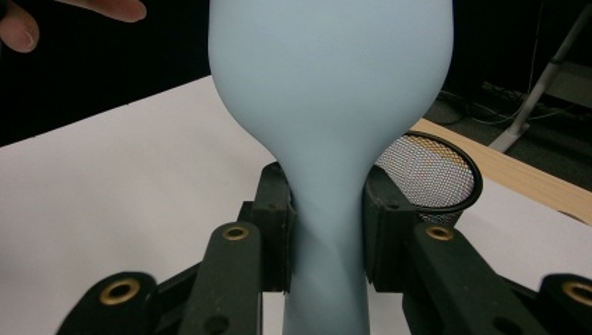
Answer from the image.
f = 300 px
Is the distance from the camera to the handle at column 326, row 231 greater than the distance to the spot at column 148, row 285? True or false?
true
